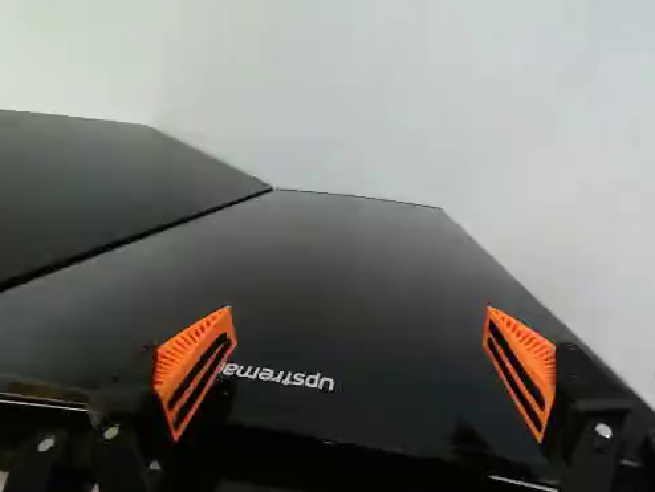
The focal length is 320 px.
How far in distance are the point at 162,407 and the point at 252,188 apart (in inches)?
27.89

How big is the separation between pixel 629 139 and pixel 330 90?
76.6 cm

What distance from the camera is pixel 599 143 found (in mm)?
739

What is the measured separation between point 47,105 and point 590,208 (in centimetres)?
153.5

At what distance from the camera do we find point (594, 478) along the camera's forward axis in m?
0.083

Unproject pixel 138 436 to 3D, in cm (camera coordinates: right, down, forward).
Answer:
(-6.5, 6.6, 11.4)

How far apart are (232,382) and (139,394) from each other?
0.069 meters

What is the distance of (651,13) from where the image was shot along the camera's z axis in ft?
2.123

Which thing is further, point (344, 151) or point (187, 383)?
point (344, 151)

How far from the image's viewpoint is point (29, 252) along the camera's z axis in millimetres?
304

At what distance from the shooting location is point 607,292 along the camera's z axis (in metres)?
0.830

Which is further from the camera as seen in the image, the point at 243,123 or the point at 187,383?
the point at 243,123

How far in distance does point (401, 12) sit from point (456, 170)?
1.315 feet

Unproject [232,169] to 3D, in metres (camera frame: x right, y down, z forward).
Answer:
(-0.255, -0.209, 0.890)

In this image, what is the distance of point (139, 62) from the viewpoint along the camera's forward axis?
2.879ft

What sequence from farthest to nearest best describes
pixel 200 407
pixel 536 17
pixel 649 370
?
pixel 649 370
pixel 536 17
pixel 200 407

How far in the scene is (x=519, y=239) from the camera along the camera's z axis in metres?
0.833

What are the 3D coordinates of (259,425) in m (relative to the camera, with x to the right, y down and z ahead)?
(-0.033, 0.089, 0.161)

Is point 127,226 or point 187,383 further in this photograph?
point 127,226

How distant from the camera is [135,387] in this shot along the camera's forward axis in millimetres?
125

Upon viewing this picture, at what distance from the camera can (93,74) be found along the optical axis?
907 mm

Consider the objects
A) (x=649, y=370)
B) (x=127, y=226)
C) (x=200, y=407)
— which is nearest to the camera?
(x=200, y=407)

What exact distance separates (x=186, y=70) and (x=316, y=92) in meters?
0.349
